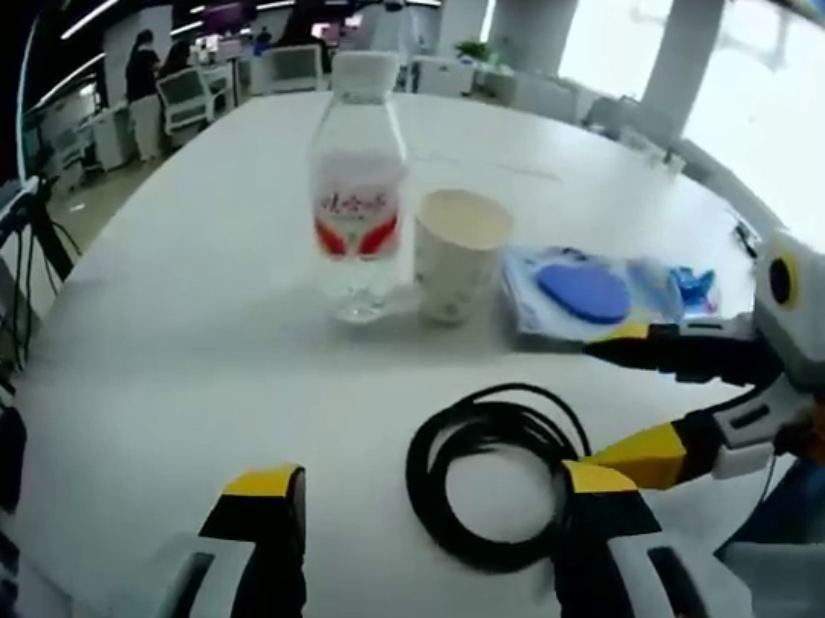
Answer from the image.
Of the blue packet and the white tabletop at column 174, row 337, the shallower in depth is the white tabletop.
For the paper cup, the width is 0.051 meters.
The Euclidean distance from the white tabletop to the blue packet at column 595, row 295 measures 0.367 meters.
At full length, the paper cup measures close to 0.096 meters.
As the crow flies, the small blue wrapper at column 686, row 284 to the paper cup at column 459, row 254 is 0.335 meters.
